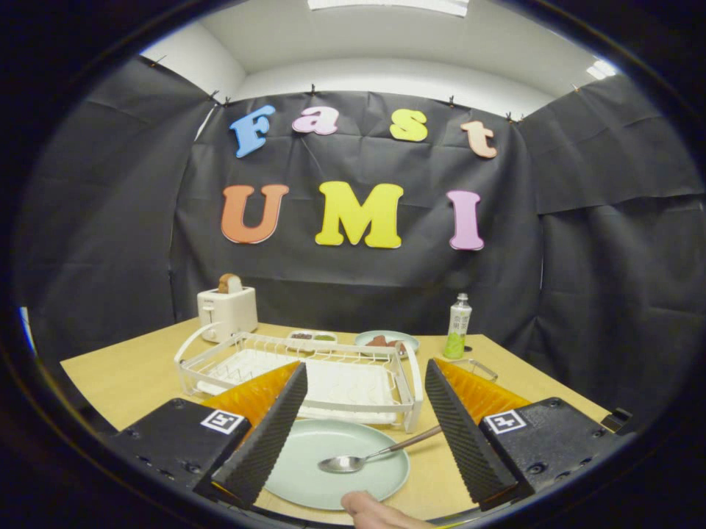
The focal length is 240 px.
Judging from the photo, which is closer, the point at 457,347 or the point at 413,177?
the point at 457,347

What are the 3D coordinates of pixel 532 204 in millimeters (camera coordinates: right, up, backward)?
(874, 352, -883)

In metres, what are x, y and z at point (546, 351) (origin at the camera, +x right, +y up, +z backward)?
(0.861, -0.448, -0.722)

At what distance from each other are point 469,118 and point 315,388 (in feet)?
5.110

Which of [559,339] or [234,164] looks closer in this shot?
[559,339]

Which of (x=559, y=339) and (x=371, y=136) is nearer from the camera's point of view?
(x=559, y=339)

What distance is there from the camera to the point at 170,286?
2.913 ft

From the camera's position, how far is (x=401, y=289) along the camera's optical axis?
0.925 meters

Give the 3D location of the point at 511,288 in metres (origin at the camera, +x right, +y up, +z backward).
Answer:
(0.709, -0.120, -0.888)

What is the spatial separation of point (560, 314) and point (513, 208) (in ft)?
1.997

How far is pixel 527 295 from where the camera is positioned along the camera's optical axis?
0.867m

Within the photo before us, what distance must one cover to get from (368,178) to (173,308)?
1.154 metres

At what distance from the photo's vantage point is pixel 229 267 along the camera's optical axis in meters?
0.917

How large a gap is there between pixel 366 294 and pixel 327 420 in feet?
2.243

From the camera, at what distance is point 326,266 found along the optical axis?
93.5cm

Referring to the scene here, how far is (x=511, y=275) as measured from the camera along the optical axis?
0.893 m

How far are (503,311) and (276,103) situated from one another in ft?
5.531

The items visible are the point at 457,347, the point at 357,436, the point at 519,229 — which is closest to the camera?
the point at 357,436

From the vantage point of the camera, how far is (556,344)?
67.5cm

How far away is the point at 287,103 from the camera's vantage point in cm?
95.2

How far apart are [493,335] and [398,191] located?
0.849 meters

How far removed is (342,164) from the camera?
954mm

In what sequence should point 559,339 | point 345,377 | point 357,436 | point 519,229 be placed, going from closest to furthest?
point 357,436
point 345,377
point 559,339
point 519,229
